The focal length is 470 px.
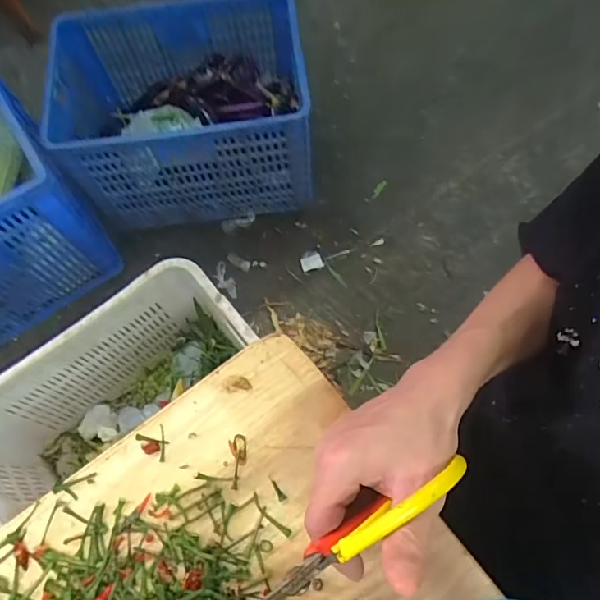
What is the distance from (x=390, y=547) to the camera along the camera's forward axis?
0.240 m

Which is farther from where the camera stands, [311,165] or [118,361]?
[311,165]

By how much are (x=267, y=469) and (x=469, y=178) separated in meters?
1.235

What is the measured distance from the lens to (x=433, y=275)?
1.237 m

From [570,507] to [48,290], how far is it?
1254mm

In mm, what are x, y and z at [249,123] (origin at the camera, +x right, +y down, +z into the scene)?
(-111, -392, 1066)

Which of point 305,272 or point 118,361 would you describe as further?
point 305,272

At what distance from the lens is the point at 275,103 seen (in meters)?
1.361

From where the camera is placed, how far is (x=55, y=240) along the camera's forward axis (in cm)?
110.7

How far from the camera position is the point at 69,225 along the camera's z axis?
1.103m

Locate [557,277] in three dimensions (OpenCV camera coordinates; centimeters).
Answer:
(19.1, -1.6, 35.0)

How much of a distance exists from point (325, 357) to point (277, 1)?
97.0 cm

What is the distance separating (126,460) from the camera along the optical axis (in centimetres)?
39.5

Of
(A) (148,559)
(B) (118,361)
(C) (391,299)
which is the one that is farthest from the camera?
(C) (391,299)

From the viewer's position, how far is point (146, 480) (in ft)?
1.276

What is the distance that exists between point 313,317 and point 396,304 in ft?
0.728

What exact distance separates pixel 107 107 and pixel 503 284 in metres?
1.414

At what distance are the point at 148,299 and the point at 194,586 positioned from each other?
74.7 centimetres

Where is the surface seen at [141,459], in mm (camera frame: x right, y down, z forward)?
(-133, 134, 394)

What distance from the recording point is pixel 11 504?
0.937 m

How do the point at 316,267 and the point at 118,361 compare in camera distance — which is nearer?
the point at 118,361

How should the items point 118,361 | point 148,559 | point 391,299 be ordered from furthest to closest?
point 391,299 → point 118,361 → point 148,559

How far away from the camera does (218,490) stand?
1.259ft
